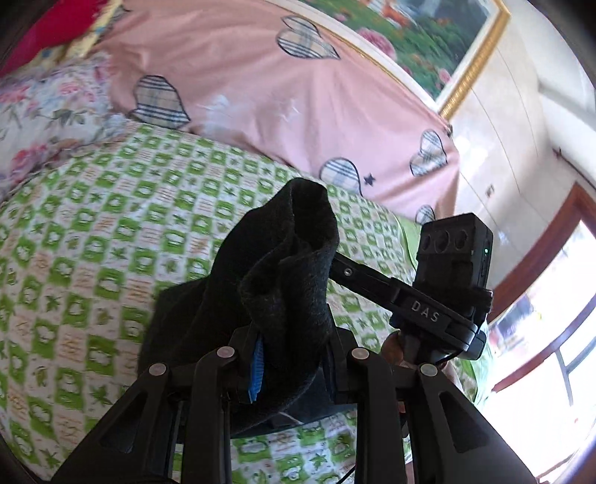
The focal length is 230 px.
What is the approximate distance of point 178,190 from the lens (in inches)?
14.77

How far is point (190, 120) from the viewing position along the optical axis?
1.446ft

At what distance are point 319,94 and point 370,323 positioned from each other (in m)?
0.54

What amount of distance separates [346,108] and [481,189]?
126.5 cm

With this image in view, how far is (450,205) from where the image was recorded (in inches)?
32.02

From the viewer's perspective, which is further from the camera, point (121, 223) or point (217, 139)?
point (217, 139)

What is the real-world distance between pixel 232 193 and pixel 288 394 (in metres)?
0.41

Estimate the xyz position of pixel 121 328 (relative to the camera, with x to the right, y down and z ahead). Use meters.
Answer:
(-0.195, 0.089, 0.195)

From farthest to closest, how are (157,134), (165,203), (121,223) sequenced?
(157,134) > (165,203) > (121,223)

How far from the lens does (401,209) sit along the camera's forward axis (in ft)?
2.67

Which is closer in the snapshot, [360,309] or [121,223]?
[121,223]

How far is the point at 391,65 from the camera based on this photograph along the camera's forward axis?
1.877ft

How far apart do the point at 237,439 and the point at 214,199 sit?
0.39 metres

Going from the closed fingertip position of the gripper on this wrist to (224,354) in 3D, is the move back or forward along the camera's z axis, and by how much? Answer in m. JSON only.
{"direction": "back", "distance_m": 0.053}

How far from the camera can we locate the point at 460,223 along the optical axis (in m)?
0.15

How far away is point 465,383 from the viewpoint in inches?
14.55

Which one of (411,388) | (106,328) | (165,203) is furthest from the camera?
(165,203)

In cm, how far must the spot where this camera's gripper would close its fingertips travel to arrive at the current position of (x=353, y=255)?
43.8

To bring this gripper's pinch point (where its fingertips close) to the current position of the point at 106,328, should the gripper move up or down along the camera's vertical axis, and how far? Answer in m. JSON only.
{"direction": "down", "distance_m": 0.053}

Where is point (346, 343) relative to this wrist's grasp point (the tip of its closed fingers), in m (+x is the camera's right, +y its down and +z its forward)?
(0.023, 0.004, -0.043)

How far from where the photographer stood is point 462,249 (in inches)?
5.73

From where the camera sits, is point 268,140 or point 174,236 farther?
point 268,140

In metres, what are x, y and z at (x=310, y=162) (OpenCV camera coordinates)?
(0.049, -0.245, 0.613)

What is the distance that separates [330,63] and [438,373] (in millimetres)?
644

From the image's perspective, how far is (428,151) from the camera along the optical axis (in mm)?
693

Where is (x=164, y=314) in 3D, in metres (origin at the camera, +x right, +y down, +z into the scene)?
(-0.147, 0.073, 0.224)

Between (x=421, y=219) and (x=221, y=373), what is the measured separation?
3.319 feet
